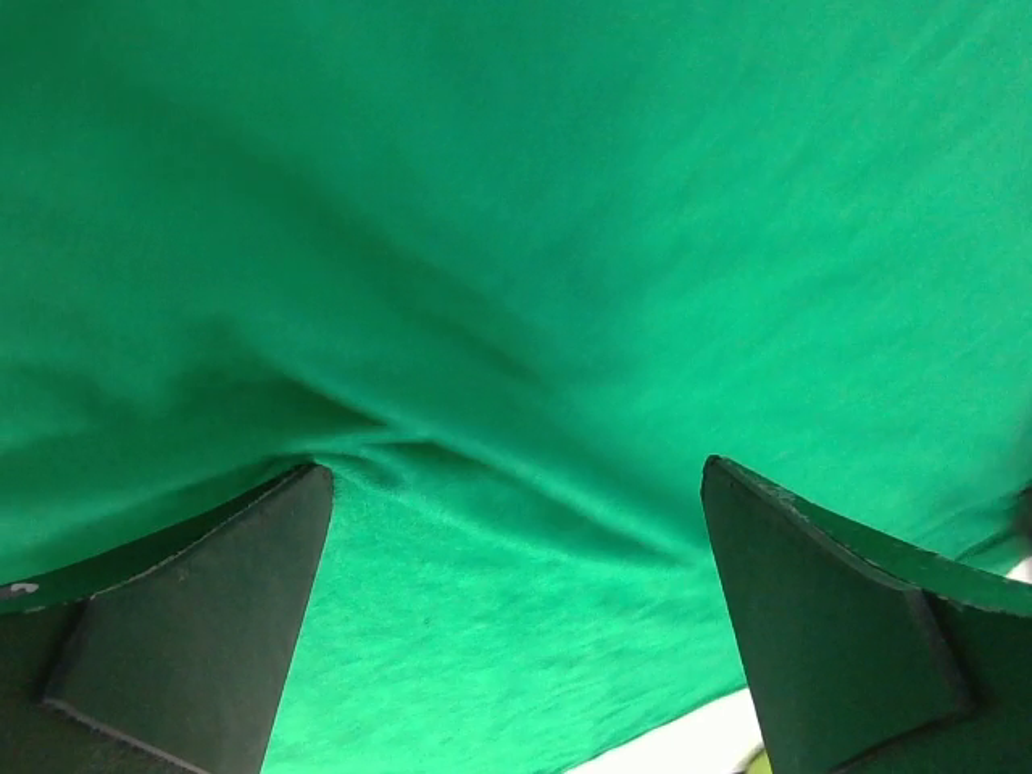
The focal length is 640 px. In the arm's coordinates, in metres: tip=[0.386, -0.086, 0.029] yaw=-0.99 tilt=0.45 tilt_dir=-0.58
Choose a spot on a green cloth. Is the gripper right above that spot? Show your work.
Green cloth: at (503, 262)
Where the gripper would land: (496, 441)
Offset right in the picture ≈ 0.004 m
Offset up in the picture ≈ 0.048 m
Picture right, in the arm's axes = (cos(yaw), sin(yaw)) = (cos(-0.99), sin(-0.99)) = (0.549, -0.836)
Picture up, in the arm's axes = (-sin(yaw), cos(yaw)) = (0.836, 0.549)
Move = offset right × picture right + offset up × picture up = 0.004 × (0.549, -0.836) + 0.048 × (0.836, 0.549) = (0.042, 0.023) m
Target = tip + move = (0.386, -0.086) + (0.042, 0.023) = (0.428, -0.063) m
Distance to move = √(0.042² + 0.023²) = 0.048 m
Lined up (within 0.02 m)? 0.048 ≥ 0.02, so no
